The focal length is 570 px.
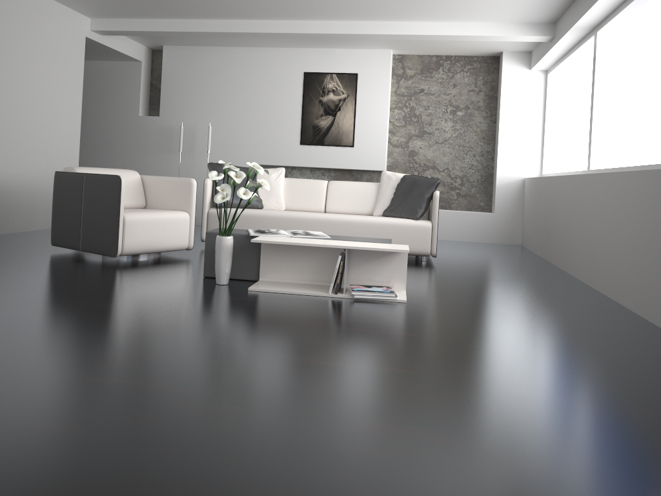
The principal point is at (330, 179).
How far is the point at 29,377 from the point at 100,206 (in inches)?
101

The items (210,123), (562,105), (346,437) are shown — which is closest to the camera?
(346,437)

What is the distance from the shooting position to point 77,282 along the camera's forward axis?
137 inches

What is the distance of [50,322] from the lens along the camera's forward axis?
255cm

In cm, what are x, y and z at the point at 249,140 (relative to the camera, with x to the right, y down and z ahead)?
(-113, -55, 792)

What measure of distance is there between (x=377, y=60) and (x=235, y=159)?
93.5 inches

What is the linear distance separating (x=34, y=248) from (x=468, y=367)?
13.0 feet

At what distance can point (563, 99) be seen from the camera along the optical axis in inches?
287

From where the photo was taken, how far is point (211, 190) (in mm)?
5497

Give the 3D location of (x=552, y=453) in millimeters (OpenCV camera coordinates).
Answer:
(600, 742, 1539)

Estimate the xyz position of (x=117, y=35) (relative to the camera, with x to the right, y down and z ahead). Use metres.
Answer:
(-2.64, -1.79, 7.04)

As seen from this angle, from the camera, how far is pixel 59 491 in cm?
123

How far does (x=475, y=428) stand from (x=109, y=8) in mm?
6158

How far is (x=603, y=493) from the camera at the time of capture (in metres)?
1.35

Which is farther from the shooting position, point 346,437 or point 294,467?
point 346,437

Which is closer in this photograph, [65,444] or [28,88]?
[65,444]

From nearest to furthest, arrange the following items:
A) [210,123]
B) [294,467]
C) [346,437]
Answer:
[294,467] → [346,437] → [210,123]

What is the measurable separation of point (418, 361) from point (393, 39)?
4843mm

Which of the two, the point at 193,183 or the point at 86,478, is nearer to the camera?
the point at 86,478

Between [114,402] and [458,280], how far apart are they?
305 centimetres

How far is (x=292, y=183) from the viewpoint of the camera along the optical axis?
5979mm

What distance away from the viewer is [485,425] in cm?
170

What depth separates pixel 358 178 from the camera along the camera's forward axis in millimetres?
7963
